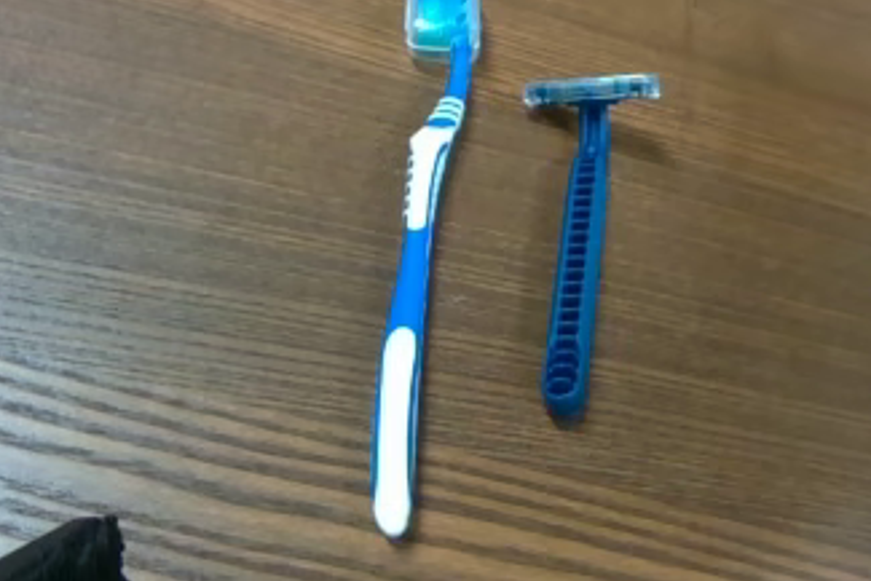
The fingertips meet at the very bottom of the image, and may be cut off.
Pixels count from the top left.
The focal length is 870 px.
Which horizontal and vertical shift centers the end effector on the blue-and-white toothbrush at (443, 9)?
Left by 3.4 cm and up by 2.0 cm

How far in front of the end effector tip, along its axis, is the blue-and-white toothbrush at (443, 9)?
21.8 cm

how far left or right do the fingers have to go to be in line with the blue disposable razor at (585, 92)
Right by 1.2 cm

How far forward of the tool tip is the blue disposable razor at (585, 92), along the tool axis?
20.1 cm

